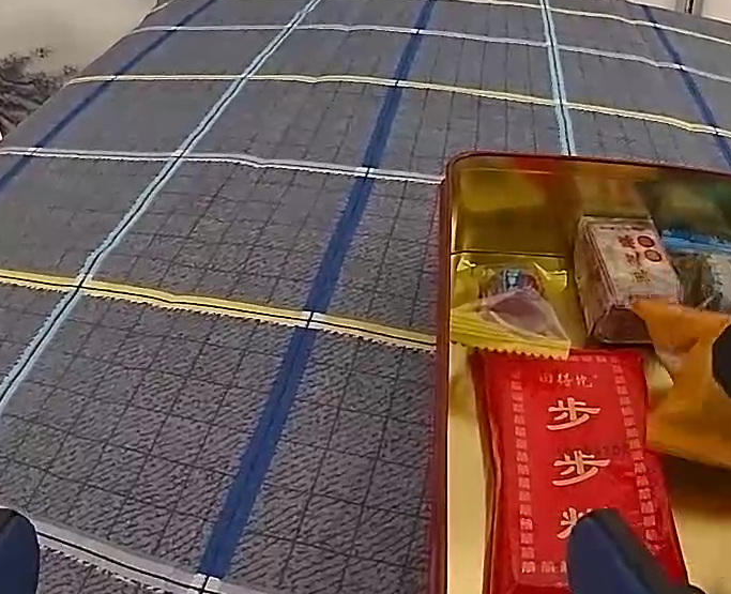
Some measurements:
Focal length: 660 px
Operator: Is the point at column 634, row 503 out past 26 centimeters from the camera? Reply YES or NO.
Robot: NO
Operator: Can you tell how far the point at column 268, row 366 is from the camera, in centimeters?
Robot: 23.1 centimeters
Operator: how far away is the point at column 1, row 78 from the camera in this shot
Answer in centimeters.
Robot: 85.1 centimeters
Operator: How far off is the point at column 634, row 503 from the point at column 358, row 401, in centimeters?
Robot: 9.7 centimeters
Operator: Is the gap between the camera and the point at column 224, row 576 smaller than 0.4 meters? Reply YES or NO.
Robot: YES
